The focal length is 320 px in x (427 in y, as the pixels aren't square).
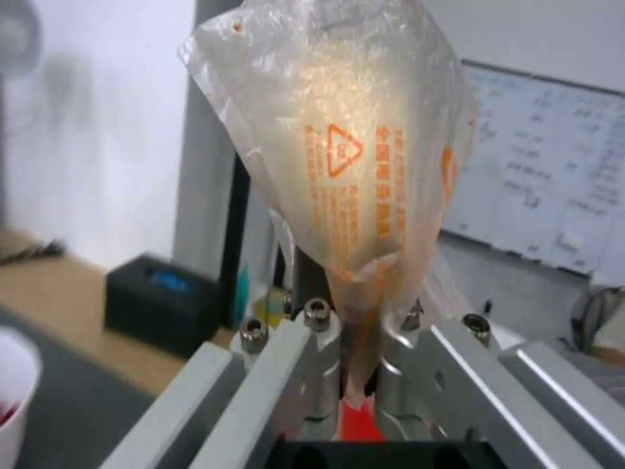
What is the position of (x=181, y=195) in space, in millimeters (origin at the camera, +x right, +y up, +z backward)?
(-305, 69, -736)

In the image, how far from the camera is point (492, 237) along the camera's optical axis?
94.14 inches

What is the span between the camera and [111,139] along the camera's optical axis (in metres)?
0.743

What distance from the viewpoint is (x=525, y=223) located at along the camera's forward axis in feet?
7.632

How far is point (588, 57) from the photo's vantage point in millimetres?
2171

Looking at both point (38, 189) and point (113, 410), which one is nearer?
point (113, 410)

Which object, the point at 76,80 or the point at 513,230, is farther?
the point at 513,230

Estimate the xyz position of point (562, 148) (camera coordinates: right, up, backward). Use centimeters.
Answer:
(172.6, 45.2, -217.3)

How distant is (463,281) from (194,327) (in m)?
2.570

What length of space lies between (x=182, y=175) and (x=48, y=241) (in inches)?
17.32

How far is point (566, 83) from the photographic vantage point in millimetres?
2127

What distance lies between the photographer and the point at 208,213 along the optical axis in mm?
849

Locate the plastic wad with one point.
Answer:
(352,144)

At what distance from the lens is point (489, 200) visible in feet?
7.741

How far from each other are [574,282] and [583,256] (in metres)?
0.279

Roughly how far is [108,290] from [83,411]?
17.9 centimetres

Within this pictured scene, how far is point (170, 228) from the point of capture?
737 mm

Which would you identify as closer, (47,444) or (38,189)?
(47,444)
